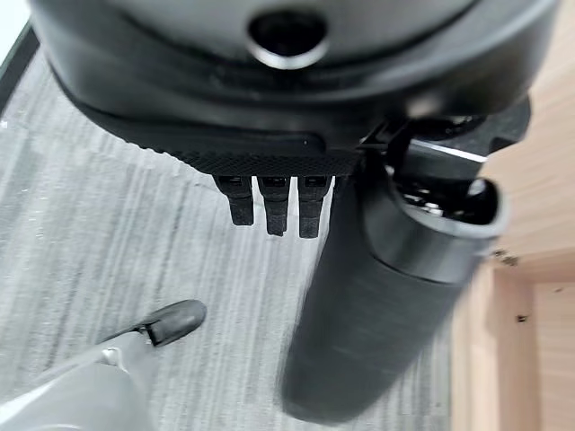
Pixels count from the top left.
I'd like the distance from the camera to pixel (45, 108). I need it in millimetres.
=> Around 525 millimetres.
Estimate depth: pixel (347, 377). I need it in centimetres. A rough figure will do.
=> Around 9 centimetres.
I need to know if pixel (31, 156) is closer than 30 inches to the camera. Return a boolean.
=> True
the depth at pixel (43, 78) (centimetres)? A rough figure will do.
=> Around 53 centimetres.
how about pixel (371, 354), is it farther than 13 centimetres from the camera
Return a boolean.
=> False
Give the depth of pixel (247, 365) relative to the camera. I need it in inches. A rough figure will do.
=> Around 23 inches.
